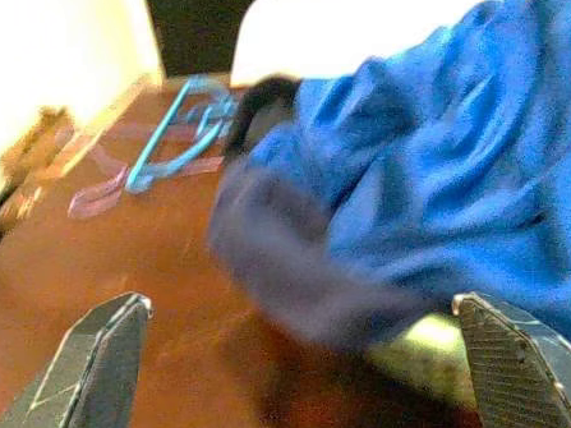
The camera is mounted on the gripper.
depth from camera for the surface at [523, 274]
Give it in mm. 159mm.
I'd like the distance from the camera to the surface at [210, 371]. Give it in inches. 12.8in.
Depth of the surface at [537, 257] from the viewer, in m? 0.162m.
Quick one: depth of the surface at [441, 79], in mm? 212mm.
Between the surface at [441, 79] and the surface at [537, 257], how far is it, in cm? 8.5cm.
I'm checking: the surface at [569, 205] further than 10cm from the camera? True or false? True.
